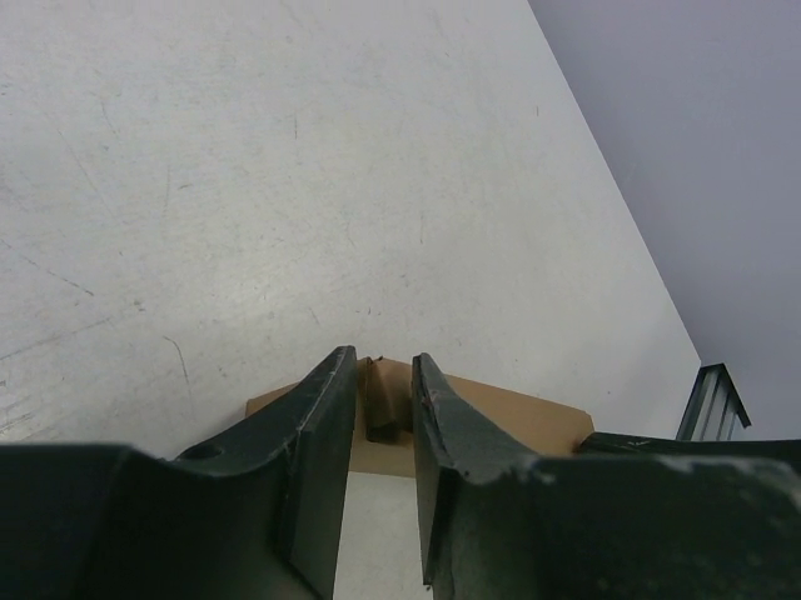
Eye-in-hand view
<question>How far does the brown cardboard paper box @ (552, 428) sit from the gripper fingertips, in meters?</question>
<answer>0.08 m</answer>
